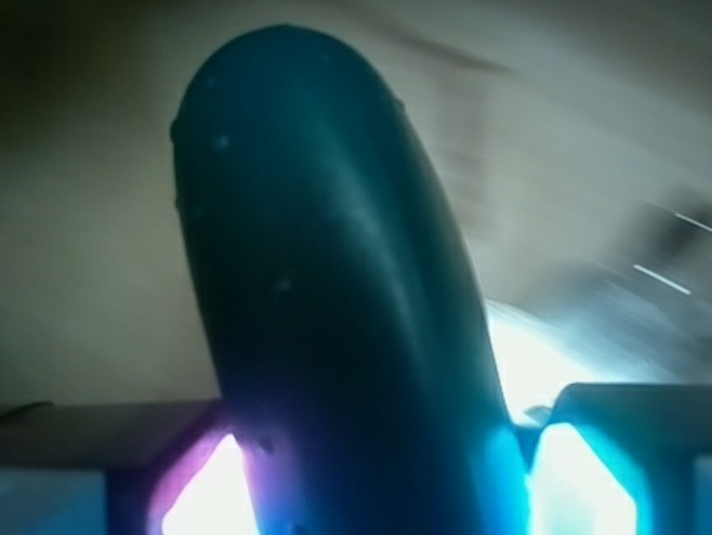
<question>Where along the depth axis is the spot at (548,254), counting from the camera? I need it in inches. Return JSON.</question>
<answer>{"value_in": 4.0}</answer>
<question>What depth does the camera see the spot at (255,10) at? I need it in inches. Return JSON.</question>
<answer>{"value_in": 4.0}</answer>
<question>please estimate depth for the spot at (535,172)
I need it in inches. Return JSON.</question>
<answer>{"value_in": 4.0}</answer>
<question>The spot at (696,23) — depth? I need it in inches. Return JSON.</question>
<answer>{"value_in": 4.0}</answer>
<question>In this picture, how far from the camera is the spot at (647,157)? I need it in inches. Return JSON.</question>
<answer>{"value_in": 4.0}</answer>
